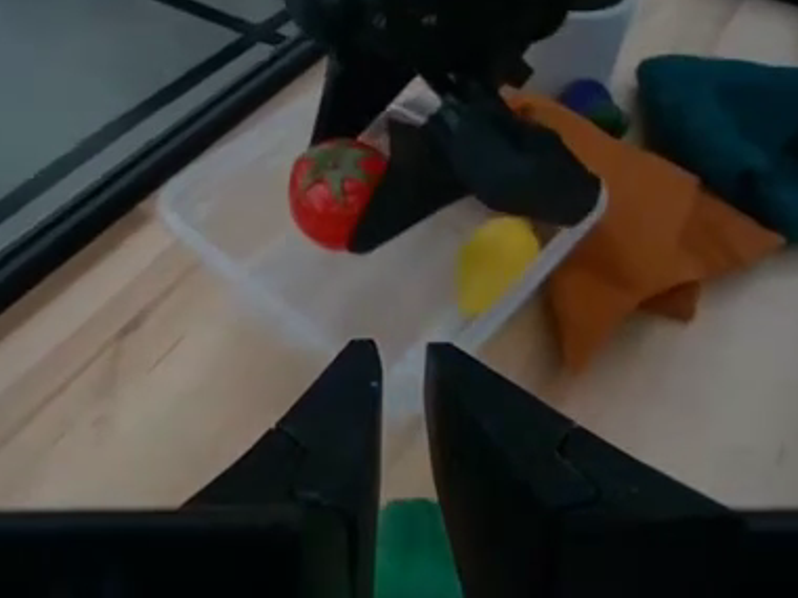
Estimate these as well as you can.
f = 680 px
[request] To slide the orange cloth seen at (668, 240) to the nearest side edge of the photo, which way should it move, left or right?
[reply] right
[request] Which image half, left or right, should the arm drop a lid in so it is on the other side from the part of the orange cloth seen at (668, 240)?
[reply] left
